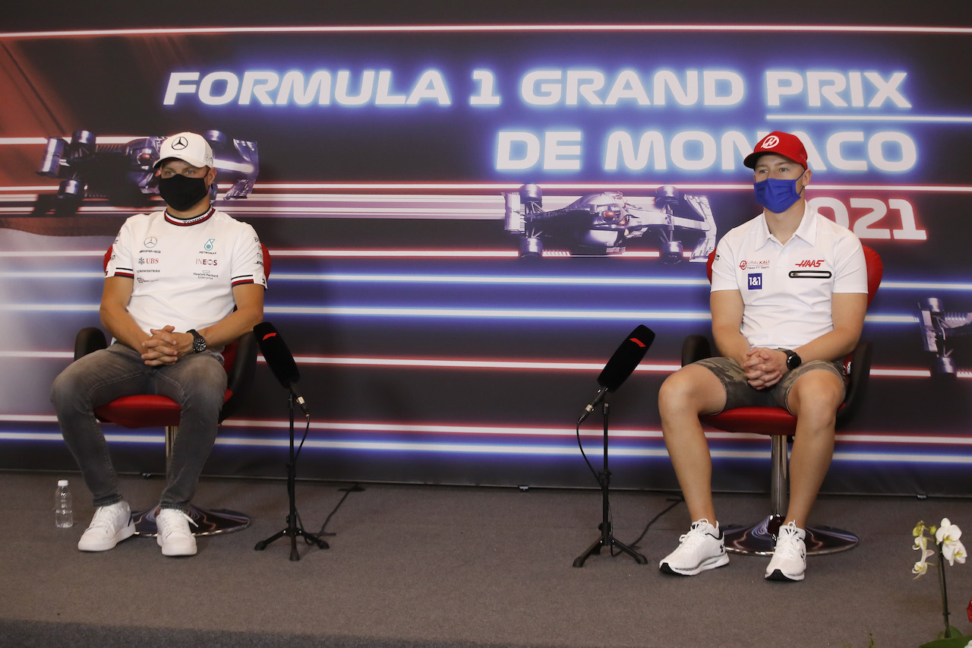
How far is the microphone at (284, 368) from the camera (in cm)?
273.6
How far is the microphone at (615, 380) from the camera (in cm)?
263.3
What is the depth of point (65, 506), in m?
3.158
